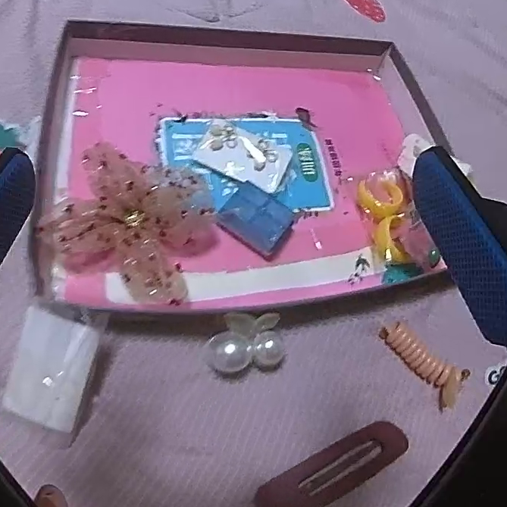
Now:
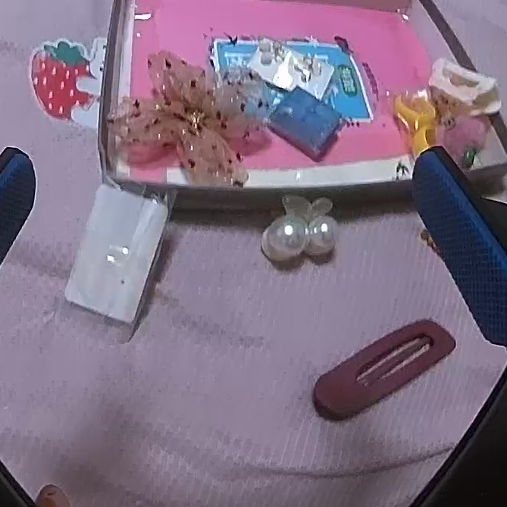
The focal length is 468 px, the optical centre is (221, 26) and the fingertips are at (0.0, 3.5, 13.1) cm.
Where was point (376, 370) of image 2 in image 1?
[323, 476]
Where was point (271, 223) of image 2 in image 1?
[213, 337]
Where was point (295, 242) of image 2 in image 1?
[237, 360]
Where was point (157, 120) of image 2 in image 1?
[92, 226]
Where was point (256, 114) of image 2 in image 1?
[199, 220]
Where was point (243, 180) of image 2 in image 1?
[181, 297]
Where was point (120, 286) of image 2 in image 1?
[55, 403]
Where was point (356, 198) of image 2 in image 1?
[307, 305]
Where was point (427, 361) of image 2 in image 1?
[376, 465]
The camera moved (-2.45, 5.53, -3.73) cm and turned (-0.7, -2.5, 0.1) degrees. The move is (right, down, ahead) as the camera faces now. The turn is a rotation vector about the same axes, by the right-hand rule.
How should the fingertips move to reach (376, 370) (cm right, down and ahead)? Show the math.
In image 1: (323, 476)
Lens distortion: too large to triangulate
Estimated depth ~ 19.7 cm
Right of the camera ~ 8.7 cm
Down from the camera ~ 19.1 cm
Offset = (right, down, depth) - fingertips = (8.7, 19.1, 19.7) - (0.0, 3.5, 13.1) = (8.7, 15.6, 6.6) cm
Would the fingertips close on that exact spot? no
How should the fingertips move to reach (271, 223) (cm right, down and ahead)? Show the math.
In image 1: (213, 337)
Lens distortion: too large to triangulate
Estimated depth ~ 25.6 cm
Right of the camera ~ 3.0 cm
Down from the camera ~ 11.6 cm
Offset = (right, down, depth) - fingertips = (3.0, 11.6, 25.6) - (0.0, 3.5, 13.1) = (3.0, 8.1, 12.5) cm
Would the fingertips close on that exact spot? no
